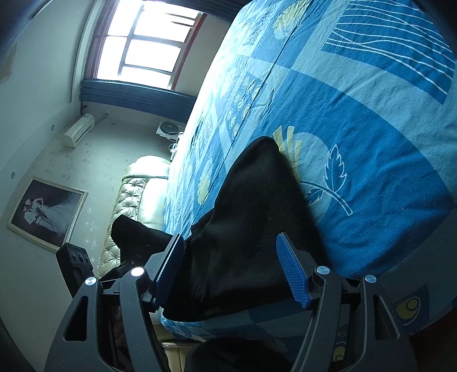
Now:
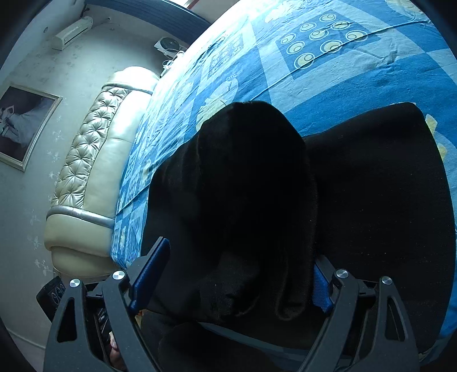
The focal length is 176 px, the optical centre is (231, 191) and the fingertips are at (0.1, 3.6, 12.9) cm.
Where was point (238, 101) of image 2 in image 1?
[213, 175]
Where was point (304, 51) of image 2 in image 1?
[235, 124]
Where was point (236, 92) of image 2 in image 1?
[212, 169]
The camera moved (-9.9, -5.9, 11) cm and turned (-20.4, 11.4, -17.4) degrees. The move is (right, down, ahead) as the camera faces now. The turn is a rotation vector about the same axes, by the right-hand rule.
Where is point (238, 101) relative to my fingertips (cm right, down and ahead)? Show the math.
In image 1: (213, 175)
Lens distortion: small
Without the rotation = (213, 175) rotated by (20.4, -11.4, 17.4) degrees = (190, 94)
Parallax in x = 190 - 238 = -48 px
Pixels from centre = 190 - 231 = -41 px
Depth = (focal length · move right - pixels from centre · move ahead) / parallax = (176 · (-9.9) - (-41) · 11) / (-48) = (-1742.4 - (-451)) / (-48) = -1291.4 / (-48) = 26.9 cm
Right of the camera ≈ 1.2 cm
Down from the camera ≈ -15.3 cm
From the fingertips = (right, down, depth) - fingertips = (1.2, -15.3, 26.9) - (0.1, 3.6, 12.9) = (1.1, -18.9, 14.0) cm
Would the fingertips close on that exact spot? no
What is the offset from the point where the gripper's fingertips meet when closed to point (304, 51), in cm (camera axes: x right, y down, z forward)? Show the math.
In image 1: (235, 124)
Lens distortion: too large to triangulate
Estimated depth ≈ 17.8 cm
Right of the camera ≈ 10.6 cm
Down from the camera ≈ -20.3 cm
From the fingertips = (right, down, depth) - fingertips = (10.6, -20.3, 17.8) - (0.1, 3.6, 12.9) = (10.5, -23.9, 4.9) cm
Would the fingertips close on that exact spot? no
